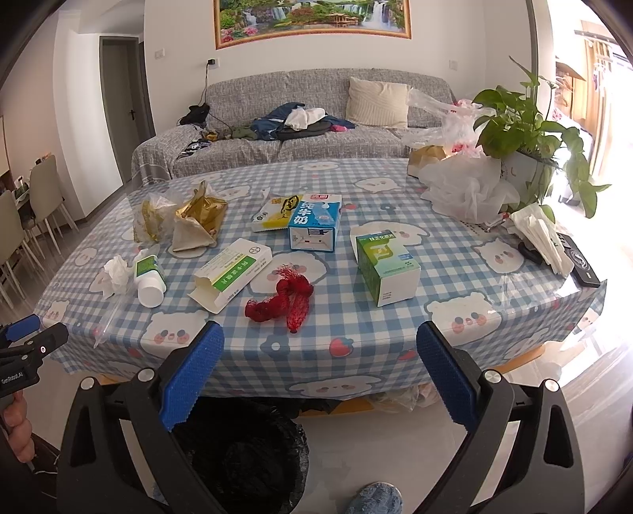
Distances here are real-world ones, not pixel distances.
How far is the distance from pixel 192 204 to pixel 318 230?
217 millimetres

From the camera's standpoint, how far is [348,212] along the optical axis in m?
0.429

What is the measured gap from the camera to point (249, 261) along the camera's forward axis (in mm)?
299

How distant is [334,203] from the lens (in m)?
0.371

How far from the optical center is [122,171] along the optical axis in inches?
90.91

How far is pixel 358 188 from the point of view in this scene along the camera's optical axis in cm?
51.2

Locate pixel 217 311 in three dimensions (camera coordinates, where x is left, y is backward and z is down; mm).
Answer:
(123, -262, 63)

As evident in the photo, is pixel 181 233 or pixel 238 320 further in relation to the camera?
pixel 181 233

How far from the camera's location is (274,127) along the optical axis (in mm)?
1224

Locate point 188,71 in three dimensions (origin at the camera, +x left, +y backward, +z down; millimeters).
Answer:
(1095, -1331, -1526)

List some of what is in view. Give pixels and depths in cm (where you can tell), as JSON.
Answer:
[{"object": "potted plant", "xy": [526, 131]}, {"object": "blue slipper", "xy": [376, 498]}, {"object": "green box", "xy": [386, 267], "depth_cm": 24.4}, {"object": "blue milk carton", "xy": [315, 225], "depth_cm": 32.0}, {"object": "black remote", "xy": [580, 263]}]

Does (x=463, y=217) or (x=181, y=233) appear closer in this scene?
(x=181, y=233)

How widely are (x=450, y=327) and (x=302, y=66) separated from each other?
1.958 metres

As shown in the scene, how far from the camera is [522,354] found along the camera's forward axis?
32.6 centimetres

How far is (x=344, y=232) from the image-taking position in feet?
1.252

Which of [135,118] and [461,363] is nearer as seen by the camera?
[461,363]

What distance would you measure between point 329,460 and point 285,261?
0.513 metres

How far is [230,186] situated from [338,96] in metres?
1.346
